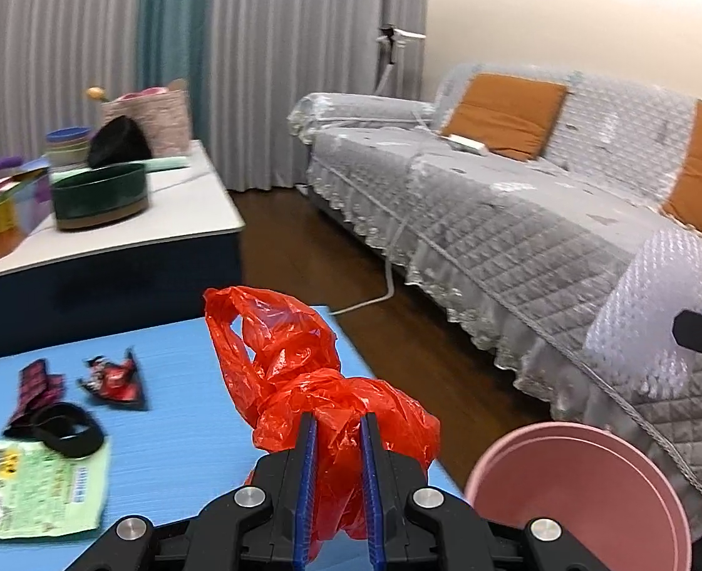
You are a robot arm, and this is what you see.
Straight-line distance, the basin near (591,495) to the dark red wrapper near (37,385): 58.9 centimetres.
The picture puts the bubble wrap near (647,319) at a depth of 14.9 centimetres.
Measured point to point, the spot at (253,390) and the green wrapper near (40,482) are 22.2 centimetres apart.
Compared with the white cabinet near (121,225), the grey-covered sofa near (528,219) is farther from the lens by 26.4 centimetres.
